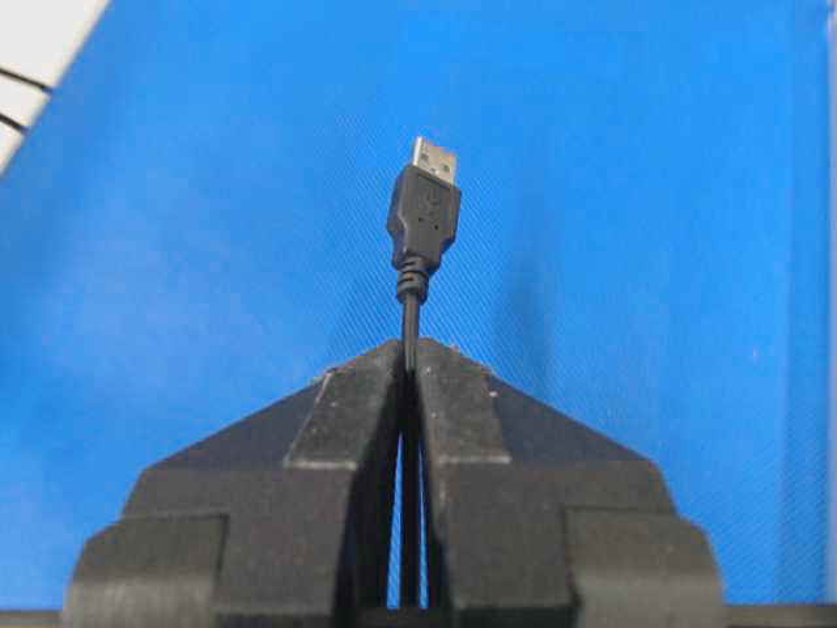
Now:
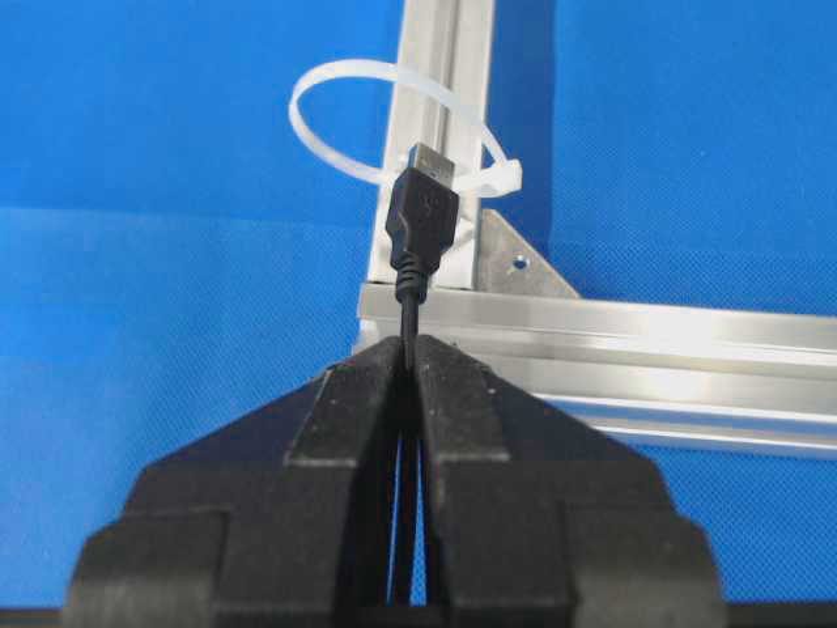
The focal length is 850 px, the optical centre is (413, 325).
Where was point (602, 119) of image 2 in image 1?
out of view
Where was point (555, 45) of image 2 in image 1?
out of view
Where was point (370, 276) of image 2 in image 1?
out of view
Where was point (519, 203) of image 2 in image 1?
out of view
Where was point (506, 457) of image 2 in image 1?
on the gripper
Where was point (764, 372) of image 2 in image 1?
out of view
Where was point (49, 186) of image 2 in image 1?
out of view
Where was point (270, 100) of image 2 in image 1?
out of view
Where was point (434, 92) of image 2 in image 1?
out of view
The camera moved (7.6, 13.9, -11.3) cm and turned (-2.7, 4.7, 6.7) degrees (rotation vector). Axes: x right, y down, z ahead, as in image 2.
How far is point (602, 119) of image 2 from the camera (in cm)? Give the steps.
In image 1: out of view, so can't triangulate
Estimated depth ≈ 28.4 cm
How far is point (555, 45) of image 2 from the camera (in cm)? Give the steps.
In image 1: out of view, so can't triangulate
Estimated depth ≈ 30.0 cm
